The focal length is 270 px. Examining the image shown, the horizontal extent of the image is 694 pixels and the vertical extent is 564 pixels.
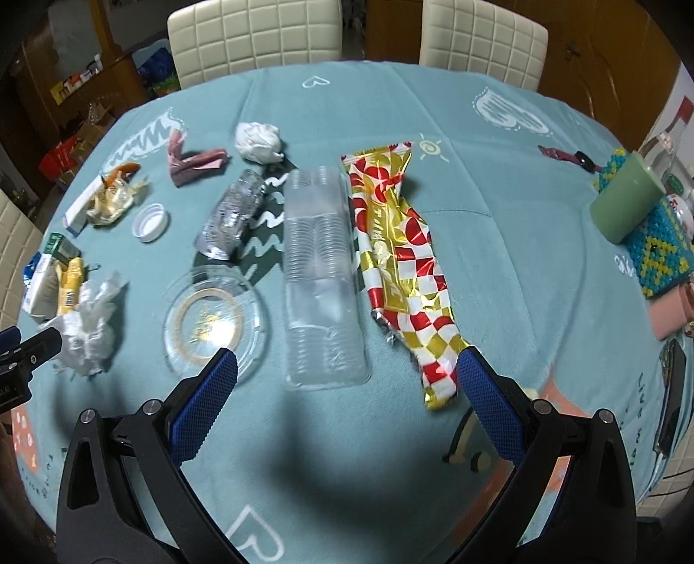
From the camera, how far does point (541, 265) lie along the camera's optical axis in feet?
0.621

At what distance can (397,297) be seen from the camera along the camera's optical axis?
0.534 feet

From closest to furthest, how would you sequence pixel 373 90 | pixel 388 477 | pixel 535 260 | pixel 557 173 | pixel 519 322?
pixel 388 477
pixel 519 322
pixel 535 260
pixel 557 173
pixel 373 90

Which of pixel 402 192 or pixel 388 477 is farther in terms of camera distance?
pixel 402 192

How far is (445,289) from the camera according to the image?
0.168m

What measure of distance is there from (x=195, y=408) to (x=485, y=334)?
0.174 m

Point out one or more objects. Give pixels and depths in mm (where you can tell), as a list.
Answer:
- red-and-gold wrapper (402, 264): 177 mm
- clear plastic tray (323, 278)
- crushed clear cup (232, 215)
- beaded box (659, 247)
- dark phone (670, 403)
- clear round lid (215, 321)

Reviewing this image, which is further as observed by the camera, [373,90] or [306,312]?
[373,90]

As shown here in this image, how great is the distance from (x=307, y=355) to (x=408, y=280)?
8.1cm

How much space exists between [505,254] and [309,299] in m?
0.160

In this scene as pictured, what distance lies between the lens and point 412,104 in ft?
0.984

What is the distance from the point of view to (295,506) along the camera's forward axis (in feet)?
0.382

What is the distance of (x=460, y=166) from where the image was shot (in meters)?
0.241

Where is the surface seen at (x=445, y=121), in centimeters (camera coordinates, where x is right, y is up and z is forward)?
(12.7, 20.1, 28.3)

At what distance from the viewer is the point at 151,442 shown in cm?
4.6

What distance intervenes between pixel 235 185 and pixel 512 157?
30.9 centimetres

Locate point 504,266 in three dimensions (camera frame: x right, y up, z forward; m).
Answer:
(0.128, 0.010, 0.189)

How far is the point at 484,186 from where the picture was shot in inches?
9.02
